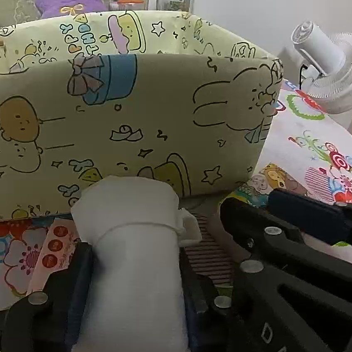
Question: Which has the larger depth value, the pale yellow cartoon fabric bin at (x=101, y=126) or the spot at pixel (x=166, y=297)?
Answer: the pale yellow cartoon fabric bin at (x=101, y=126)

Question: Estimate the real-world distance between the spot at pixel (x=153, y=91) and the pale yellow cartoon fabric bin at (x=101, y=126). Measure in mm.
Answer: 29 mm

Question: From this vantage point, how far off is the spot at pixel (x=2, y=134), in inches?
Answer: 3.7 in

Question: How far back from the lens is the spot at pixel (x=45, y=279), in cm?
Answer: 11.0 cm

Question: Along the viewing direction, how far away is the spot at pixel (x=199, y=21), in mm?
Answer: 193 mm

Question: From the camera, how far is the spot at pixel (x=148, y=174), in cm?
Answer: 14.2 cm

